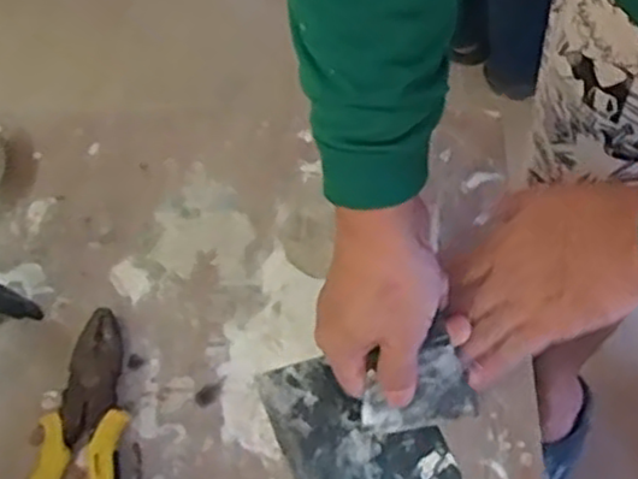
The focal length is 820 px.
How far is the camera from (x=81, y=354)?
0.566m

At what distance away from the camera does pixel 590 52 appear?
0.529m

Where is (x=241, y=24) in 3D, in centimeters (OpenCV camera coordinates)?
(-16.3, -45.2, 171.3)

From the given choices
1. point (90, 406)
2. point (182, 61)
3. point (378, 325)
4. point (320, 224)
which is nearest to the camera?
point (378, 325)

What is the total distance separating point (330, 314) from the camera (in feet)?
1.633

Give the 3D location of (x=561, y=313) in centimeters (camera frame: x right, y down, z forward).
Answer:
(15.1, 4.6, 50.4)

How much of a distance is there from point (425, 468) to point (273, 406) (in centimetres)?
10.7

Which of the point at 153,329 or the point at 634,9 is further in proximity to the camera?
the point at 153,329

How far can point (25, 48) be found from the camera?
161.6 cm

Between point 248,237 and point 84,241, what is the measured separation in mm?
120

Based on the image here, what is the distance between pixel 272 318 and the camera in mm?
589

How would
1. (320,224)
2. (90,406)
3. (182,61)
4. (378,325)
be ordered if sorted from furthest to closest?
(182,61) > (320,224) > (90,406) > (378,325)

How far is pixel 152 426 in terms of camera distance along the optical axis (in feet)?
1.829

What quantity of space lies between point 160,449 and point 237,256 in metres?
0.143

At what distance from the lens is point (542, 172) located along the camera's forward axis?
2.285 feet

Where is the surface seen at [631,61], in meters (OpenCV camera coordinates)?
(0.200, -0.113, 0.503)

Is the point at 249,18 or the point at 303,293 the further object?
the point at 249,18

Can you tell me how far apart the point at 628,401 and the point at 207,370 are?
80.8cm

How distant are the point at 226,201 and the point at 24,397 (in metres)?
0.192

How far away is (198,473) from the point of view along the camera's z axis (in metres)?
0.542

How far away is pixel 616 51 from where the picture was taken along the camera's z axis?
50.6 cm

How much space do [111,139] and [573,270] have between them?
1.252 ft

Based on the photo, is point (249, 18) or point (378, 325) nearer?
point (378, 325)
